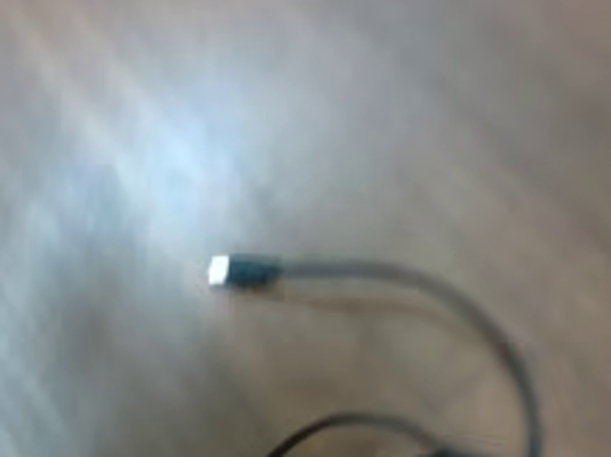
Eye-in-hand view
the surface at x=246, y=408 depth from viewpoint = 0.338 m
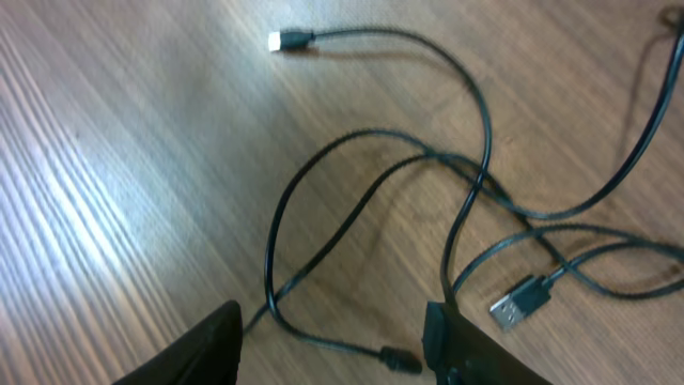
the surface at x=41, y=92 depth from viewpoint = 0.220 m
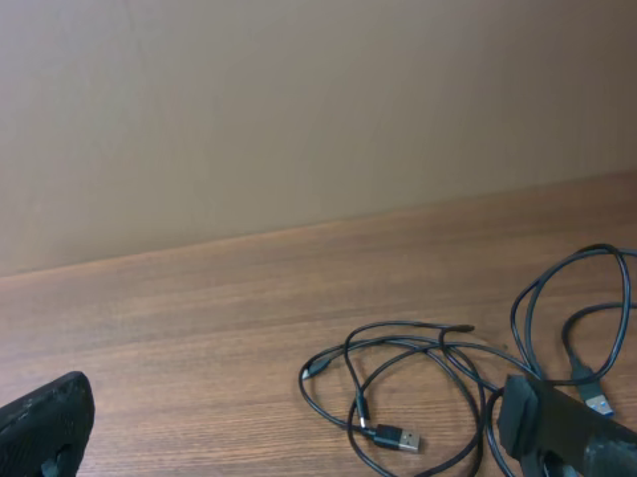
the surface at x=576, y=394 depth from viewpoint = 0.296 m
